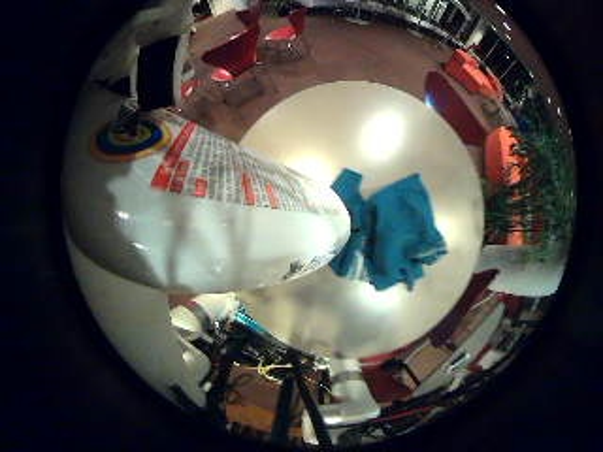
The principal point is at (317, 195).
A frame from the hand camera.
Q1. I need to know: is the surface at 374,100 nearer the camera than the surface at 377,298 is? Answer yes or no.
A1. No.

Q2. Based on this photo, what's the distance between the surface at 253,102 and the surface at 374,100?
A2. 146.4 cm.

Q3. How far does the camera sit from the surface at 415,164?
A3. 38.1 cm.

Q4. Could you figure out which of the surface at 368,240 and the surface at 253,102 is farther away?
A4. The surface at 253,102.

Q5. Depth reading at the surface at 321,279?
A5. 30.8 cm.

